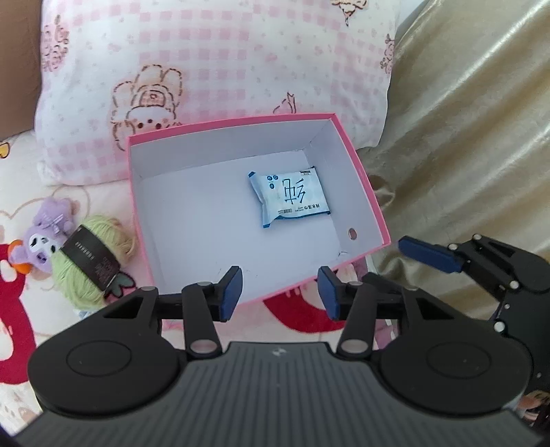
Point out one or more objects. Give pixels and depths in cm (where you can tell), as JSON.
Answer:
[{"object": "plush toy", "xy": [45, 237]}, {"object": "checked pillow", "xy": [213, 69], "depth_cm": 29.8}, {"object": "pink box", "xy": [358, 172], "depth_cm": 34.2}]

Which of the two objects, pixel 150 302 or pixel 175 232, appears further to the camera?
pixel 175 232

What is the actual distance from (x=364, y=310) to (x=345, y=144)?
0.308 metres

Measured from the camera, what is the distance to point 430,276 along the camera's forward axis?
56.1cm

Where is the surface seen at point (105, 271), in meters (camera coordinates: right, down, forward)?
(-0.190, 0.064, 0.232)

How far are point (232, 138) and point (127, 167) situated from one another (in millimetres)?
155

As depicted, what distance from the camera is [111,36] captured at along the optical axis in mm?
206

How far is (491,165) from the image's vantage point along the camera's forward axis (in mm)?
420

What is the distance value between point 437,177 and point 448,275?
0.252 meters

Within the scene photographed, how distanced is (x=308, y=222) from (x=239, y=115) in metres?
0.194

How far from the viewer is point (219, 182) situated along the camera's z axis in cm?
37.5

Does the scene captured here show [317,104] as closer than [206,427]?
No

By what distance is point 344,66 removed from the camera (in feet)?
1.209

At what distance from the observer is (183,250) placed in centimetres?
32.6

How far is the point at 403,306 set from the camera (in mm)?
83

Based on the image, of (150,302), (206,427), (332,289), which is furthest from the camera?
(332,289)

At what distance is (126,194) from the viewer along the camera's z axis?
1.047 ft

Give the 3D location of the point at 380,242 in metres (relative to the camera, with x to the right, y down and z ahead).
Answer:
(0.138, 0.039, 0.326)
